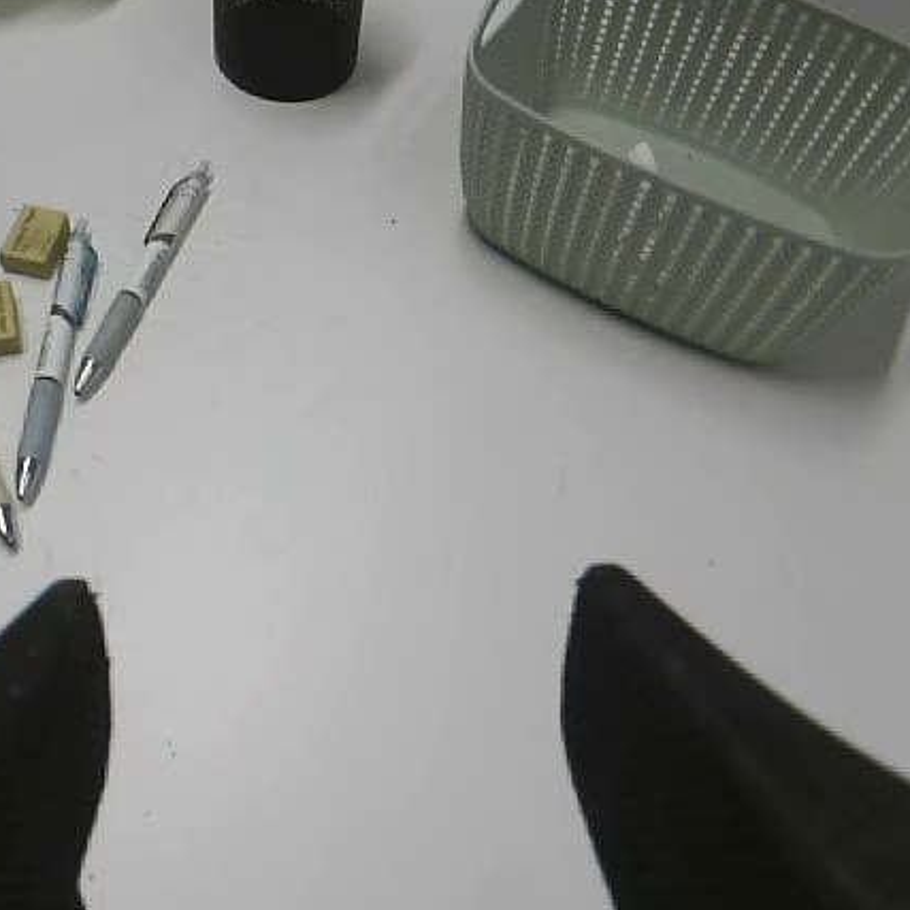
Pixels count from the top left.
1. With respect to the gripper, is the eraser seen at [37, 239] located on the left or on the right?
Left.
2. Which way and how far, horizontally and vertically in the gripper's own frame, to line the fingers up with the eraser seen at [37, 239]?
Left by 5.1 inches and down by 1.7 inches.
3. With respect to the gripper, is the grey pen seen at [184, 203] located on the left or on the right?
Left.
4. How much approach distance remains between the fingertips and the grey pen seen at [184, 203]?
Approximately 15.6 inches.
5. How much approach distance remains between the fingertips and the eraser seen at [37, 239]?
Approximately 14.3 inches.
